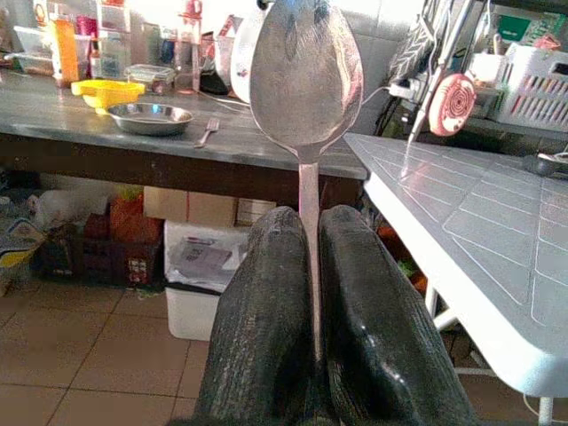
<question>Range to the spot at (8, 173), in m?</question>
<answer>The spot at (8, 173) sits 1.152 metres from the camera.</answer>
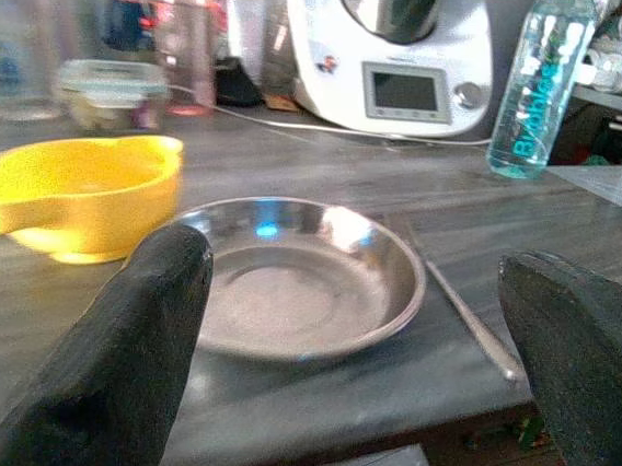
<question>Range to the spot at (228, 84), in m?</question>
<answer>The spot at (228, 84) sits 0.657 metres from the camera.</answer>
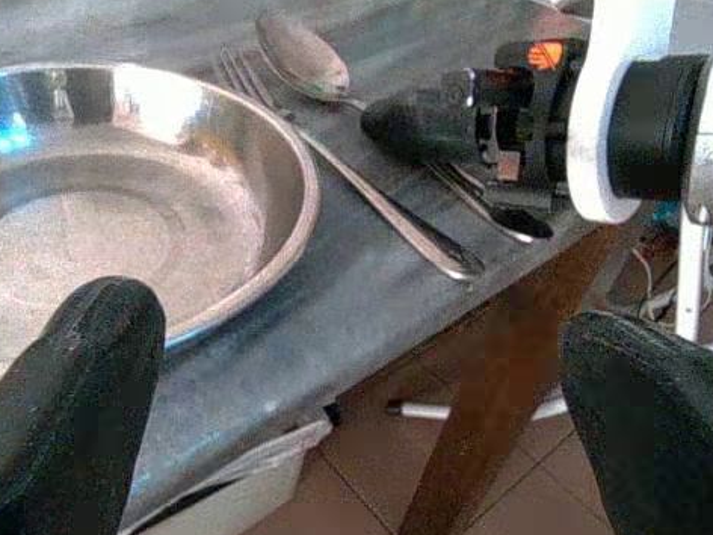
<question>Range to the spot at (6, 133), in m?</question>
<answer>The spot at (6, 133) sits 0.226 metres from the camera.</answer>
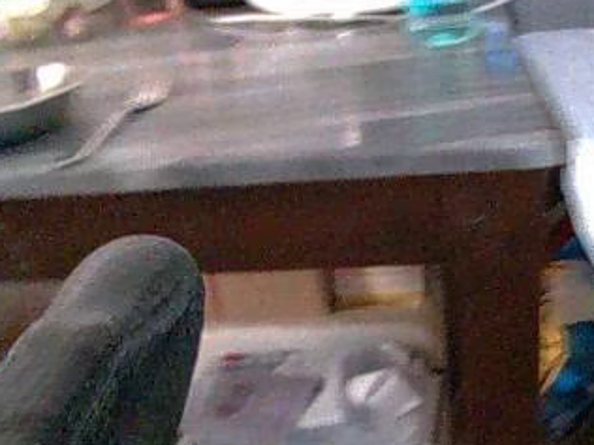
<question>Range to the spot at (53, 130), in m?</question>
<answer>The spot at (53, 130) sits 0.569 metres from the camera.</answer>
